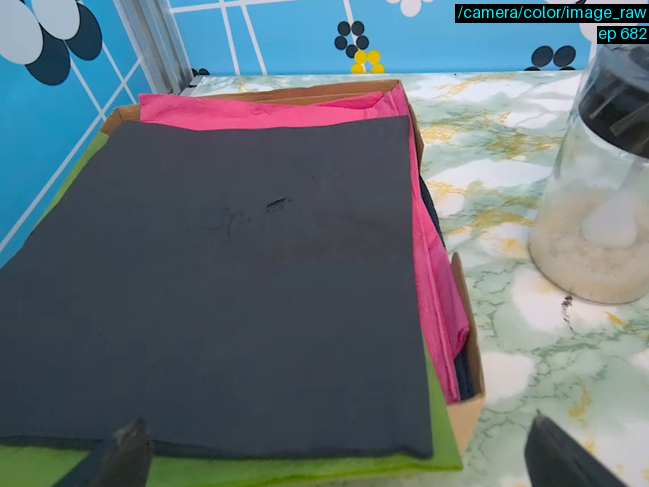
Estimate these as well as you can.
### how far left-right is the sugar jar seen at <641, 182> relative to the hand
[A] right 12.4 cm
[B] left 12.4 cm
[A] right 12.4 cm

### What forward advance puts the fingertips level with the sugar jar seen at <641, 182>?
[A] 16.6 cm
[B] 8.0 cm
[B] 8.0 cm

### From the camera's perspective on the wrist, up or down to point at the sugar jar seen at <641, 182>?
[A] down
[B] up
[B] up

